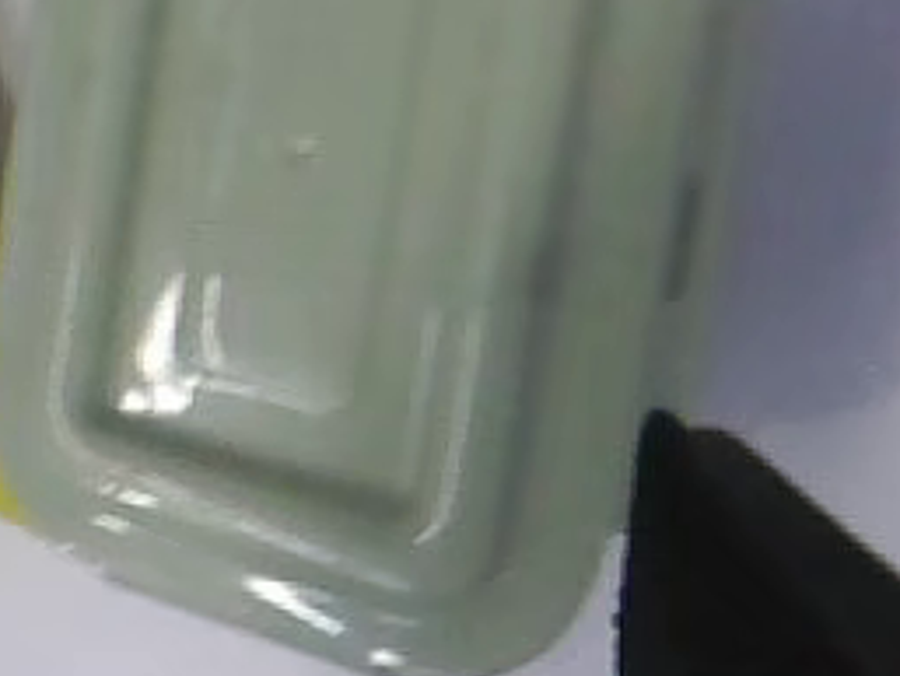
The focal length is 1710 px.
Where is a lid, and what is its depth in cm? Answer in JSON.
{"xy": [355, 166], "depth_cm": 24.3}
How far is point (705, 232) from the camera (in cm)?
27.5
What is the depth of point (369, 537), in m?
0.243
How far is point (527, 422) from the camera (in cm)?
23.3
